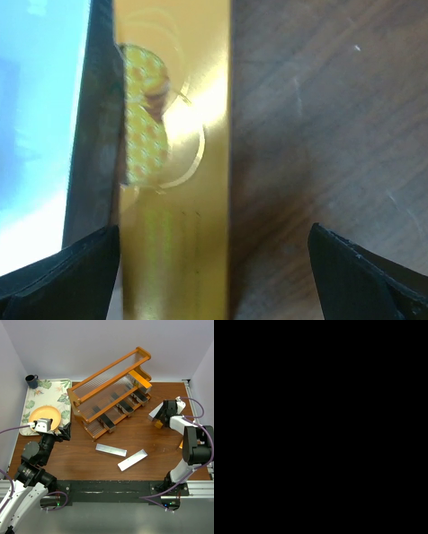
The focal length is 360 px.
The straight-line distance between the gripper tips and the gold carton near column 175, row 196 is 3.3cm.
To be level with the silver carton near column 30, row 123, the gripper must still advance 2.1cm.
